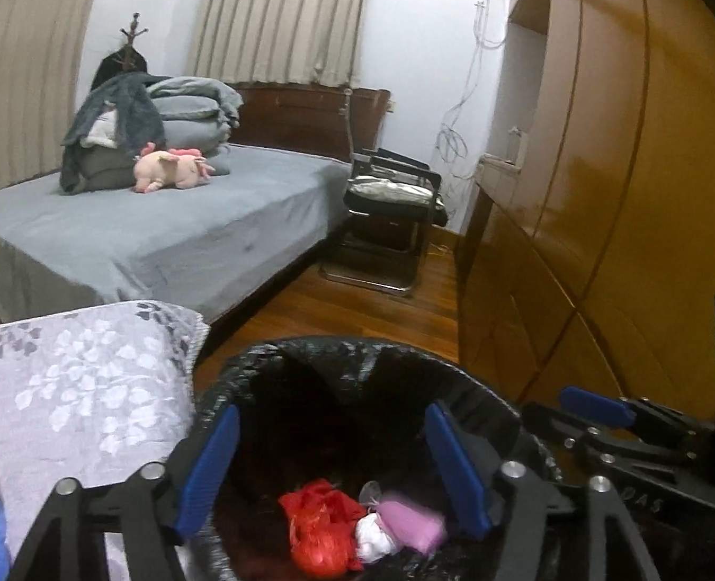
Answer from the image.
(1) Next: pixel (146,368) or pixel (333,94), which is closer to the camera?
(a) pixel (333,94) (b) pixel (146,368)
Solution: (b)
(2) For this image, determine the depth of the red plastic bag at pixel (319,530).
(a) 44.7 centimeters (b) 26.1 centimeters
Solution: (b)
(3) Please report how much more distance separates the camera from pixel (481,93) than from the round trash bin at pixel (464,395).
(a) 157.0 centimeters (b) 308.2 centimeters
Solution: (a)
